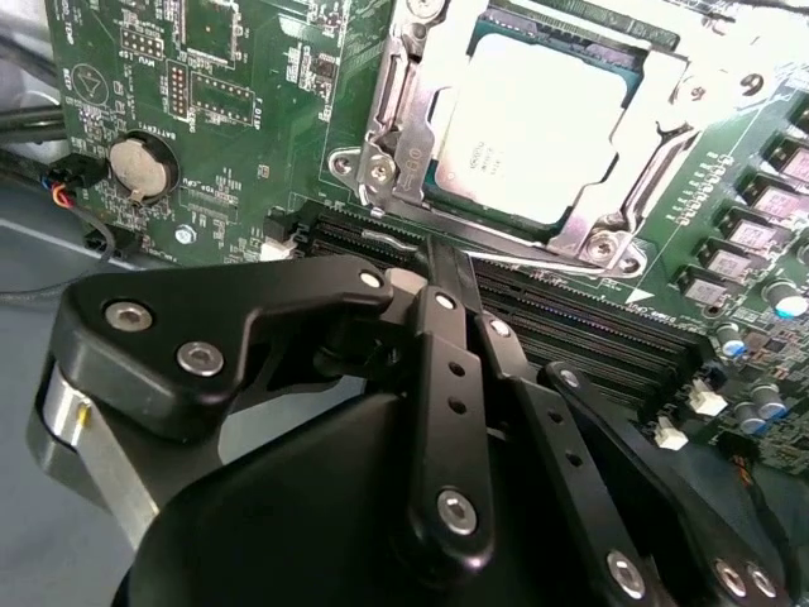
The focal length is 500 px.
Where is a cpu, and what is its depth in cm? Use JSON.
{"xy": [545, 133], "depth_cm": 13.2}
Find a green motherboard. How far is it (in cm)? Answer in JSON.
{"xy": [242, 114], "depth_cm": 15.4}
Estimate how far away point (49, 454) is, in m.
0.079
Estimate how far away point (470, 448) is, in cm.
7.7
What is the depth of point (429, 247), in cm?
14.8
